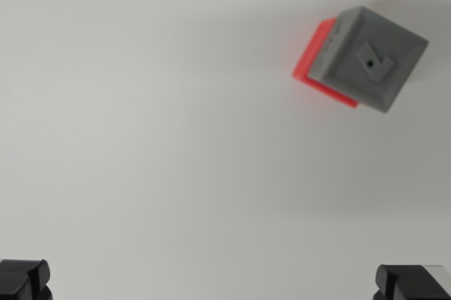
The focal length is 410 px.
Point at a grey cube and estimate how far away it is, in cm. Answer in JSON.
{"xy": [369, 55], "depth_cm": 28.5}
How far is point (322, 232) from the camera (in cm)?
43.4
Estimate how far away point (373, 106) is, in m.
0.294
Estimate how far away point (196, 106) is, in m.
0.402
